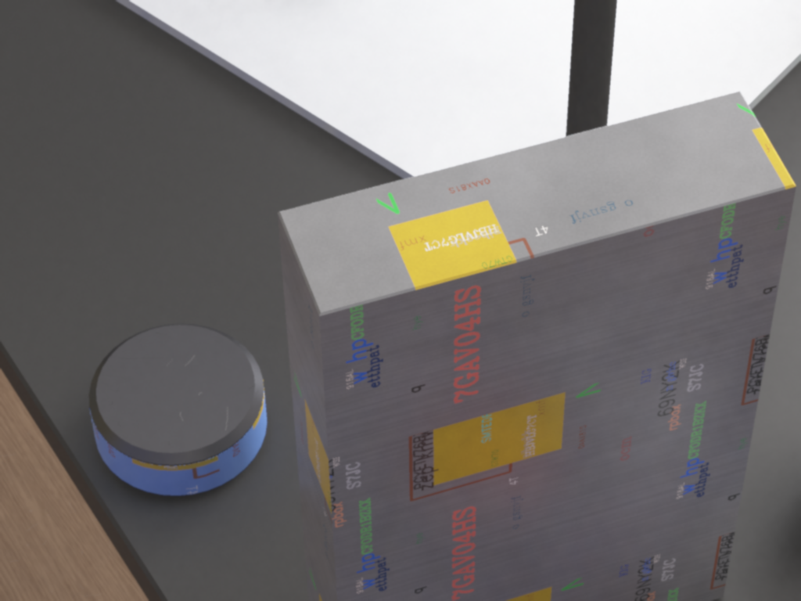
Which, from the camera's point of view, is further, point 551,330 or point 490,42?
point 490,42

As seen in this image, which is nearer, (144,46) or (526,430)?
(526,430)

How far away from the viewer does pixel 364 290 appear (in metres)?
0.87

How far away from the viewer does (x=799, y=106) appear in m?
1.32

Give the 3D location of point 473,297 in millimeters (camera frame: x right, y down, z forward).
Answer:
(27, -1, 886)

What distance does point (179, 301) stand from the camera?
1.24m

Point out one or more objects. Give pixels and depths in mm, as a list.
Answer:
- box (537, 365): 933 mm

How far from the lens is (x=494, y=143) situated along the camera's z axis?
129.9 centimetres

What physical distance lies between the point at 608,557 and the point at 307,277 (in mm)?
259

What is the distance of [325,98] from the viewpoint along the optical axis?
1.32 meters

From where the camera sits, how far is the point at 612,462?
100.5cm

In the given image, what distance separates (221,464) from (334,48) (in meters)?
0.29

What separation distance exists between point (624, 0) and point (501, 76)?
0.09 m

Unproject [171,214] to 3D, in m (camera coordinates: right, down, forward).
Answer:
(-0.122, -0.046, 1.280)

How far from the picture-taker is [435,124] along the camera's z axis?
130.8 cm

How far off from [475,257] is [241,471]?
32.6 cm

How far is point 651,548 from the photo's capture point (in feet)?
3.52
